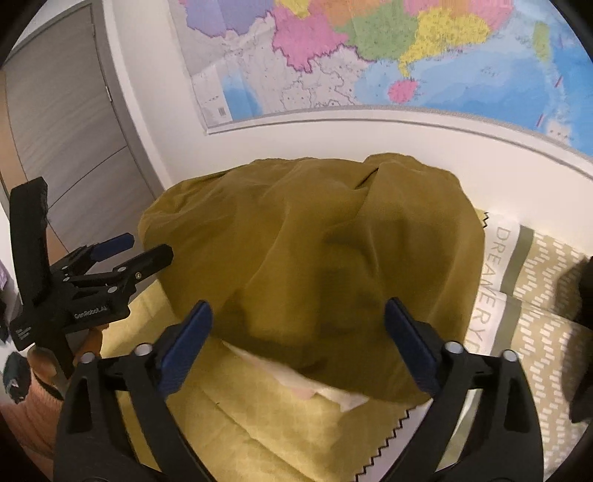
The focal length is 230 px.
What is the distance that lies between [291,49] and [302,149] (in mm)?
163

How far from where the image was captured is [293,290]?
0.404 feet

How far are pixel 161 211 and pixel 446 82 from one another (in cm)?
39.5

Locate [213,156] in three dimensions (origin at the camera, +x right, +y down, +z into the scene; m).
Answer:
(-0.242, -0.238, 0.574)

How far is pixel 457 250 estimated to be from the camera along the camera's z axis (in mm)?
133

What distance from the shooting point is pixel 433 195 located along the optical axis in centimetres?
15.8

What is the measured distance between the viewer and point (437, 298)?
0.12m

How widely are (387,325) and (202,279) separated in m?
0.13

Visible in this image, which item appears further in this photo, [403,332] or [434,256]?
[434,256]

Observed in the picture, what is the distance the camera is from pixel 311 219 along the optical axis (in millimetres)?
140

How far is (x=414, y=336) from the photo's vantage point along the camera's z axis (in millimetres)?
76

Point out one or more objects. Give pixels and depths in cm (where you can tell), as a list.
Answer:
- grey door (63, 148)
- lighter yellow cover (282, 426): 14.4 cm
- patterned pillow (545, 334)

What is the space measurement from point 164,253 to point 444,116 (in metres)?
0.28

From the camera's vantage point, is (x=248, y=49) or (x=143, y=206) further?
(x=143, y=206)

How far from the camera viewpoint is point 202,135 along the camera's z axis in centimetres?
53.9

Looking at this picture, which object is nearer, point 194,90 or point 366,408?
point 366,408

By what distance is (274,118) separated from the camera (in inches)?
13.33

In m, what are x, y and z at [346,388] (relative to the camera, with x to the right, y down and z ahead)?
(0.025, 0.079, 0.103)
